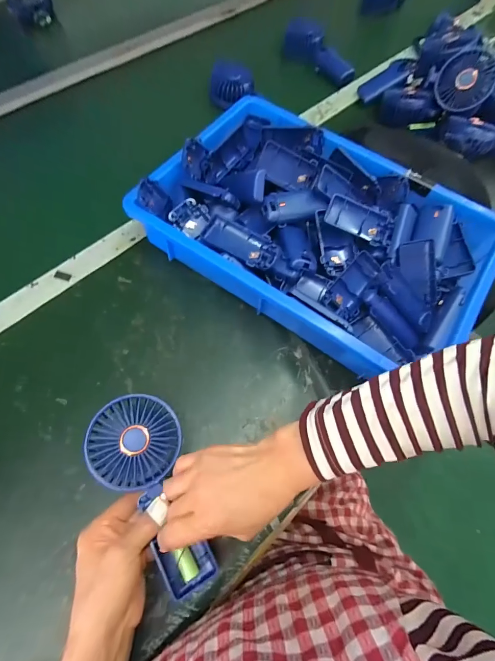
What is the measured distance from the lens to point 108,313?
1.449 feet

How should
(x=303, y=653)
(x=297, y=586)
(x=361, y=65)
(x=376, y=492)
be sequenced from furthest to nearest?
1. (x=376, y=492)
2. (x=361, y=65)
3. (x=297, y=586)
4. (x=303, y=653)

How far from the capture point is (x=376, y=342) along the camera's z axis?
1.377ft

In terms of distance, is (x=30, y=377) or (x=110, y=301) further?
(x=110, y=301)

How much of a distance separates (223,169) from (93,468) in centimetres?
43.2

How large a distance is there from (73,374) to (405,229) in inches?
18.37

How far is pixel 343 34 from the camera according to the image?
83.0cm

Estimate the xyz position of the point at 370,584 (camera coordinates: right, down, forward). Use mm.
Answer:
(88, 180, 237)

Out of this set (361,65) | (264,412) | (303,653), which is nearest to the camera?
(303,653)

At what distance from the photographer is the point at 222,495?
0.263 metres

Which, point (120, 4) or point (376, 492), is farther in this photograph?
point (376, 492)

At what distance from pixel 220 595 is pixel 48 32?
3.739 feet

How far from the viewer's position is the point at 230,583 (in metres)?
0.330

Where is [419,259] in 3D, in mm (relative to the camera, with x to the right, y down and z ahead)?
(224, -92, 433)

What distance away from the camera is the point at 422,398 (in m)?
0.236

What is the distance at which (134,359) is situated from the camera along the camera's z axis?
0.418m

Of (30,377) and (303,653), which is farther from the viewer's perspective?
(30,377)

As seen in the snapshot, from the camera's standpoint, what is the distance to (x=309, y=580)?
25.8 centimetres

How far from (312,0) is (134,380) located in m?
0.963

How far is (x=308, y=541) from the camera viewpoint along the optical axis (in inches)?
15.32

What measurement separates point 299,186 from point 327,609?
0.475m

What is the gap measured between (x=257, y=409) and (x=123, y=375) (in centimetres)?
17.0

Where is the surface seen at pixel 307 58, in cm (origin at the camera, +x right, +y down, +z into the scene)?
(13.0, -59.0, 72.1)
